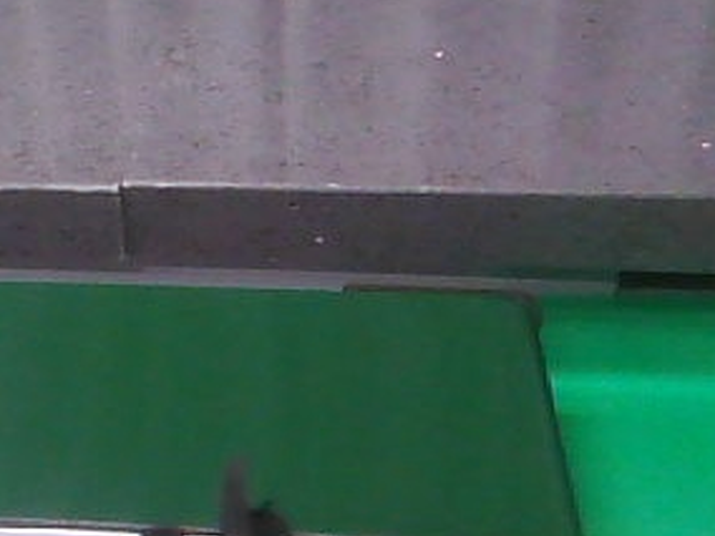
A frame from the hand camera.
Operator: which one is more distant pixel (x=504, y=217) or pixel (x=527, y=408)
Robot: Pixel (x=504, y=217)
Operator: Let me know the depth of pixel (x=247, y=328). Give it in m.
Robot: 0.493 m
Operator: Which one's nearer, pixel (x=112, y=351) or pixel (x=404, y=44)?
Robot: Pixel (x=112, y=351)
